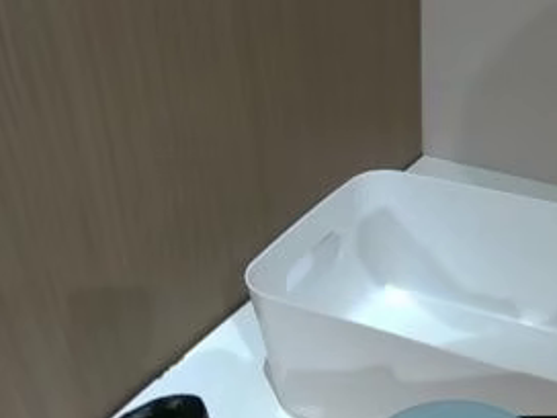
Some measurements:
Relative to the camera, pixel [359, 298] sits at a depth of 0.696 m.
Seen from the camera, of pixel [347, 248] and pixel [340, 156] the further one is pixel [340, 156].
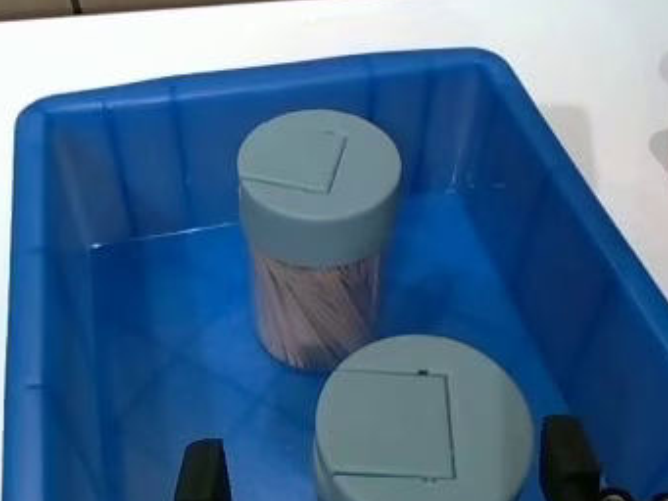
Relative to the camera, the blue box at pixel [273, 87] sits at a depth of 0.278 m.
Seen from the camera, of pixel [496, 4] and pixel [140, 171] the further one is pixel [496, 4].
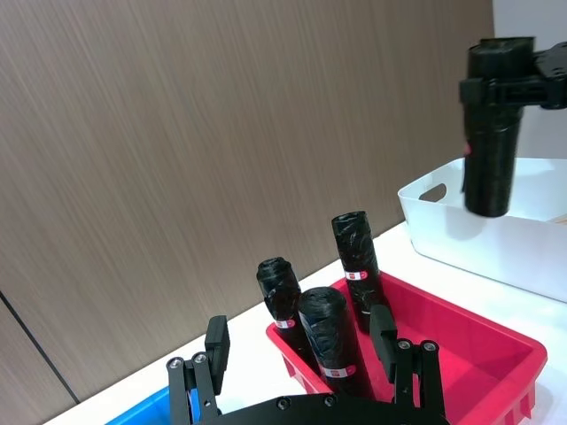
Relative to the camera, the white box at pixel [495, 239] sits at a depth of 0.458 m.
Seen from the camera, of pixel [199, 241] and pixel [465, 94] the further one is pixel [199, 241].
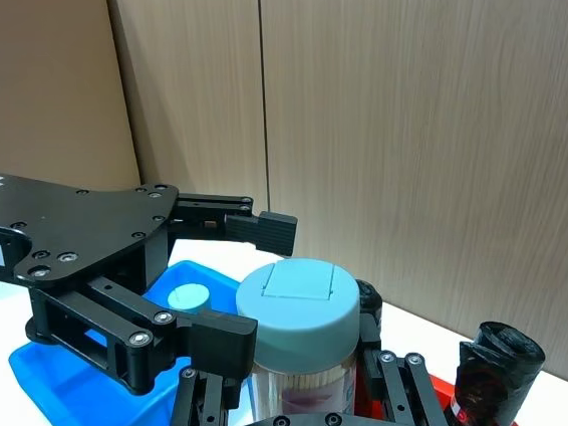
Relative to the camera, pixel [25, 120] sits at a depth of 0.729 m.
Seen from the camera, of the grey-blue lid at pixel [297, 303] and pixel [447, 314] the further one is pixel [447, 314].
